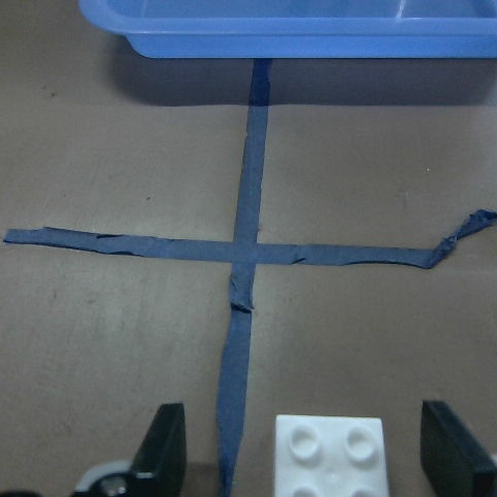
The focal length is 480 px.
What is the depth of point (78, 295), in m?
0.190
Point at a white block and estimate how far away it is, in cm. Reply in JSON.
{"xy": [327, 456], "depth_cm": 14.0}
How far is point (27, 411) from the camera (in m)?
0.165
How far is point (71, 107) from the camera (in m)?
0.252
